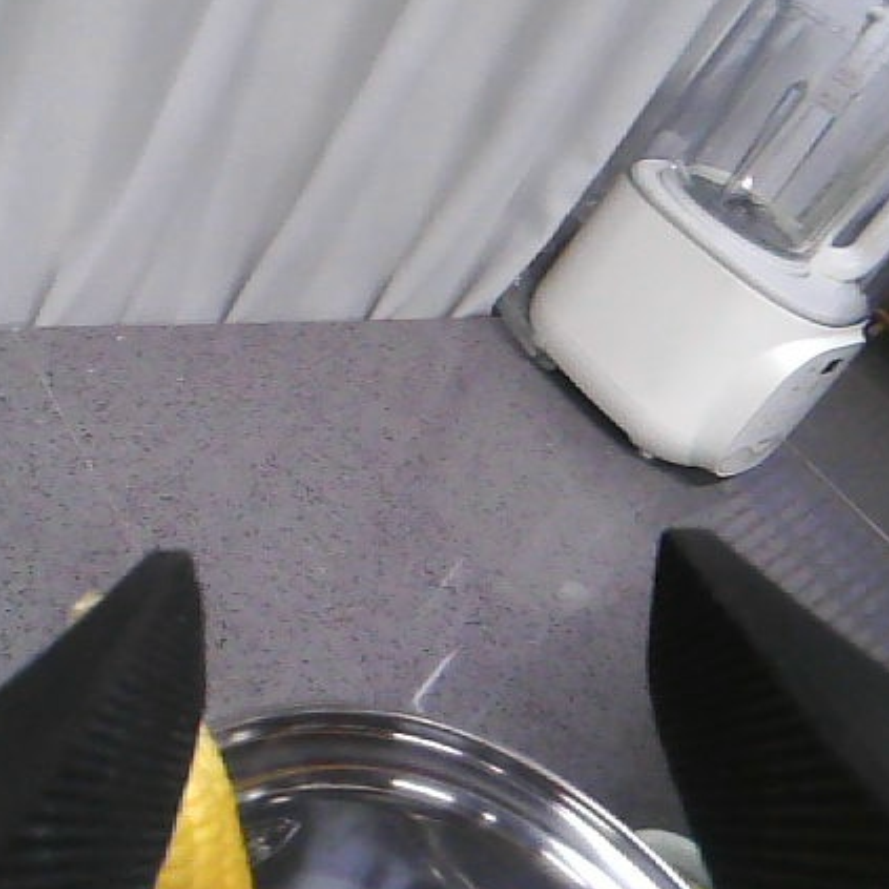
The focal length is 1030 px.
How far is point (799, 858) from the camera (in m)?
0.081
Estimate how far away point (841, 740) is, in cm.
7.6
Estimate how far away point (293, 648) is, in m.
0.491
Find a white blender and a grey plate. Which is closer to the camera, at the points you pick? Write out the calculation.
White blender: at (705, 305), depth ≈ 72.3 cm
Grey plate: at (358, 801), depth ≈ 34.2 cm
Depths: 34.2 < 72.3
Closer: grey plate
